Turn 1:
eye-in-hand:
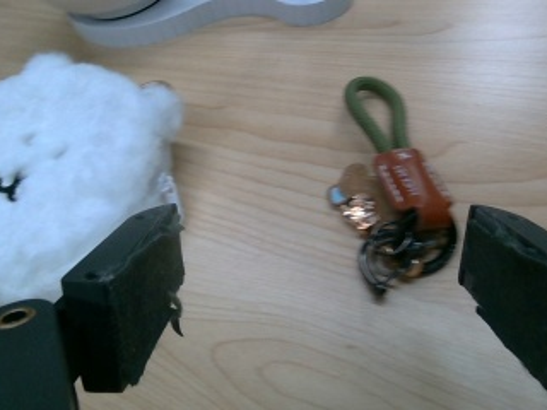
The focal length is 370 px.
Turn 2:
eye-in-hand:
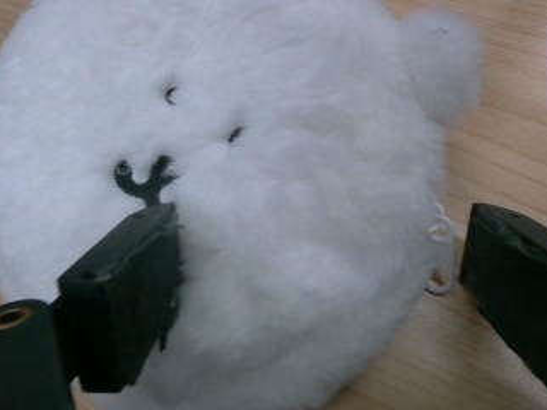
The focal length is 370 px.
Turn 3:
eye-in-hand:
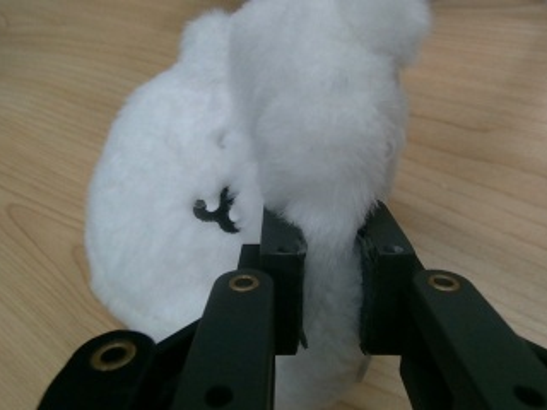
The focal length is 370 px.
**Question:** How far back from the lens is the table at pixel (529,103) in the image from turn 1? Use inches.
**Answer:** About 7.2 in

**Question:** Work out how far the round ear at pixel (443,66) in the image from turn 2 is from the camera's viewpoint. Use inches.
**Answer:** About 3.5 in

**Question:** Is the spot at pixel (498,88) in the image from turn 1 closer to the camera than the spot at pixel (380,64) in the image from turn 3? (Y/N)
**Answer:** N

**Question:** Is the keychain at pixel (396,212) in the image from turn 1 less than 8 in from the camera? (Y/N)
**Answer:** Y

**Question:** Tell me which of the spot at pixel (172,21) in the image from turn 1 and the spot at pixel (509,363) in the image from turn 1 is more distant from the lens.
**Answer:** The spot at pixel (172,21) in the image from turn 1

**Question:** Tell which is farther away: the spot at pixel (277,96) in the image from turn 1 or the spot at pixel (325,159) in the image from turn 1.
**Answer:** The spot at pixel (277,96) in the image from turn 1

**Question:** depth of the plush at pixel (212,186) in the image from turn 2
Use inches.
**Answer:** About 3.2 in

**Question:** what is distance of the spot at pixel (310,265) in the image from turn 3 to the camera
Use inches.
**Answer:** About 3.4 in

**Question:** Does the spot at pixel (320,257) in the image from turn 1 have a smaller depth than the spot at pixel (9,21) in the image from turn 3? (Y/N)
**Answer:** Y

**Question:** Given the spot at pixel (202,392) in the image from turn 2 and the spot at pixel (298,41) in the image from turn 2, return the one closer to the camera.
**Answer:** The spot at pixel (202,392) in the image from turn 2

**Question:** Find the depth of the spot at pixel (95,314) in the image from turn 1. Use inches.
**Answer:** About 2.5 in

